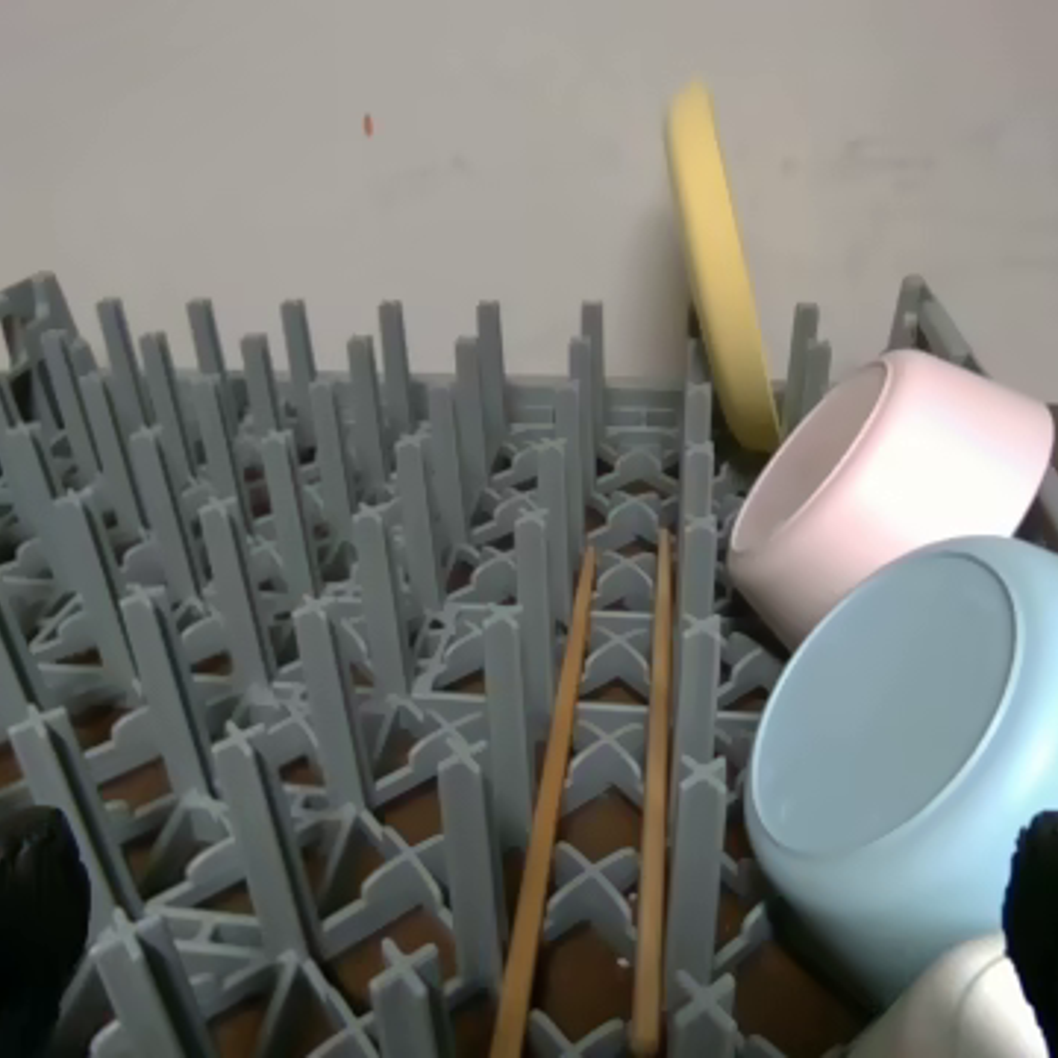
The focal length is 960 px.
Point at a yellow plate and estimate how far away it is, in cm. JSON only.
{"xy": [712, 239], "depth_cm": 38.8}
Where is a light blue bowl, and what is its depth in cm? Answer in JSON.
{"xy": [1006, 689], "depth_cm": 19.0}
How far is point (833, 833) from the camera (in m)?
0.208
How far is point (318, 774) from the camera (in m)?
0.323
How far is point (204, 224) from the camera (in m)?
0.604
